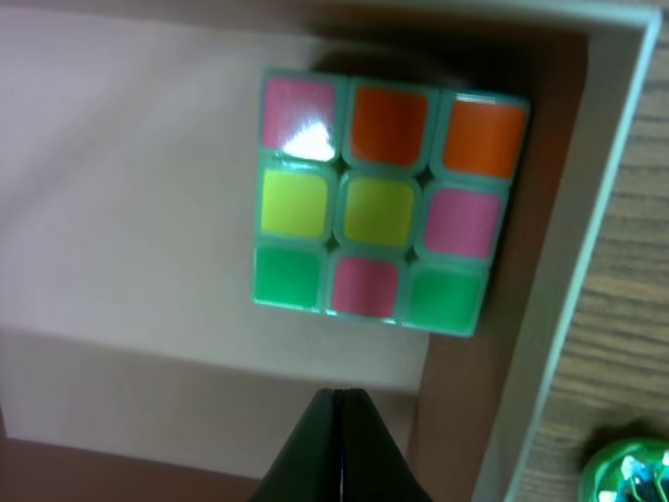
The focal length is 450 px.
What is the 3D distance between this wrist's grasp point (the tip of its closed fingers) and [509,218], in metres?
0.057

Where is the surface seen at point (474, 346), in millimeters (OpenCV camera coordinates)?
(36, 25, 116)

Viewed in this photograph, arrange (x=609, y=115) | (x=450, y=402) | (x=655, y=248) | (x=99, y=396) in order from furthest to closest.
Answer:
1. (x=99, y=396)
2. (x=655, y=248)
3. (x=450, y=402)
4. (x=609, y=115)

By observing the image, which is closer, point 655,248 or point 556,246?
point 556,246

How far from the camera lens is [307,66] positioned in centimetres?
14.6

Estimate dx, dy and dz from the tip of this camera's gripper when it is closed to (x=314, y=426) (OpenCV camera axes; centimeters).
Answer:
(-0.3, -0.6, -2.1)

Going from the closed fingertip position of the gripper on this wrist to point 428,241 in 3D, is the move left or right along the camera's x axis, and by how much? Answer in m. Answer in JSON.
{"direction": "right", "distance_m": 0.022}

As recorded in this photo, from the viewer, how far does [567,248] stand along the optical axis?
0.072 meters

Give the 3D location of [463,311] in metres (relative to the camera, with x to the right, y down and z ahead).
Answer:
(0.031, 0.015, 0.108)

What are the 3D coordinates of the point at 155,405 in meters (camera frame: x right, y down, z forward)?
(-0.079, 0.068, 0.200)

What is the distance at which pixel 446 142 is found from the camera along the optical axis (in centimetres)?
9.6

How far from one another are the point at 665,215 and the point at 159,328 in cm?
19.3

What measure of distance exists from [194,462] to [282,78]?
0.185 metres

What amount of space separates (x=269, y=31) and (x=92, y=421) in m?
0.185

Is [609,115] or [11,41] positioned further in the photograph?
[11,41]

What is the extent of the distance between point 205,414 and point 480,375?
13.6 cm

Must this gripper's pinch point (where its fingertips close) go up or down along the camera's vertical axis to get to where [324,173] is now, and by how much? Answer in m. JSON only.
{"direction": "up", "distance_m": 0.052}

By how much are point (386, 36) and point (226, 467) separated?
19.2cm

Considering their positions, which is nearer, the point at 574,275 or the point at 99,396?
the point at 574,275

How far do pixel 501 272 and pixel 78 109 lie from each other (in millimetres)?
150

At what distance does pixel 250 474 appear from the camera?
20.9 centimetres

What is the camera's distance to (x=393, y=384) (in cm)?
18.4

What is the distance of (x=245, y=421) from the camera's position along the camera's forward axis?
198 mm

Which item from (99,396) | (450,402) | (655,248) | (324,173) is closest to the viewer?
(324,173)

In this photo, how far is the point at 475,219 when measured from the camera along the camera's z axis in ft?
0.328

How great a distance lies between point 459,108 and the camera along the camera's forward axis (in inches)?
3.68

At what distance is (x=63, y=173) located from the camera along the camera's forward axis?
16.7 centimetres
